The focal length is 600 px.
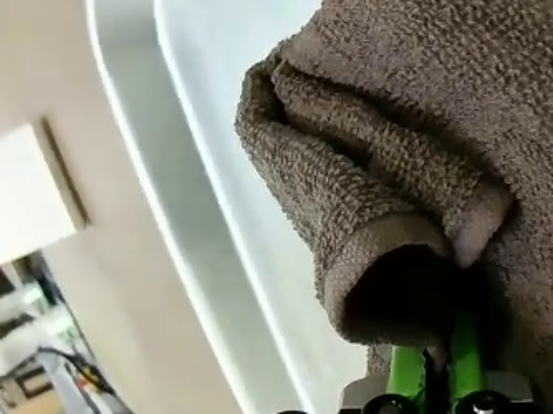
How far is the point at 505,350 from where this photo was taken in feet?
0.411

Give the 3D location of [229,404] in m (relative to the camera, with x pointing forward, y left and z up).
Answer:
(0.406, 0.034, -0.138)

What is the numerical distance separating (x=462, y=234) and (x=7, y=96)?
0.651 metres

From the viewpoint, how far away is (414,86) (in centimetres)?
11.5

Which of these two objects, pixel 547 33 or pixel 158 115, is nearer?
pixel 547 33

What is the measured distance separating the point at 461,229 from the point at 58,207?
0.453m

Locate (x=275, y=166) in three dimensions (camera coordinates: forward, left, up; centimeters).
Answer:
(13.5, 0.0, 0.9)

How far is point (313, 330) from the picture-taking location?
0.245 metres

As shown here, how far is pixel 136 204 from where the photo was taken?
374mm

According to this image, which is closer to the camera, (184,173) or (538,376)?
(538,376)

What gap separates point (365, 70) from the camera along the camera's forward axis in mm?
121

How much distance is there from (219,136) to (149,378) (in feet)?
1.487

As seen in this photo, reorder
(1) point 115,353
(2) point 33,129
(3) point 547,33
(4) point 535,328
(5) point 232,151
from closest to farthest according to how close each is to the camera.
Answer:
(3) point 547,33
(4) point 535,328
(5) point 232,151
(2) point 33,129
(1) point 115,353

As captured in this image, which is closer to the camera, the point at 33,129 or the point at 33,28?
the point at 33,28

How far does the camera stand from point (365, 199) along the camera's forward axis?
0.384ft

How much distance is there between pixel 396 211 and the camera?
0.377ft

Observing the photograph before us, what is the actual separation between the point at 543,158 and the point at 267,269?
168 millimetres

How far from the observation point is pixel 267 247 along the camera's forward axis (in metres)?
0.248

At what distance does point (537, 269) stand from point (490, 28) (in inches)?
1.87

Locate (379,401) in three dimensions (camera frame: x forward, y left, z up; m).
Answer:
(0.104, -0.018, -0.035)

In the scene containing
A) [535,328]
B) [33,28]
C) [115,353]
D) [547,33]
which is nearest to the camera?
[547,33]

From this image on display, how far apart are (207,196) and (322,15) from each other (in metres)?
0.148

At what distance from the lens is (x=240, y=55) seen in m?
0.202
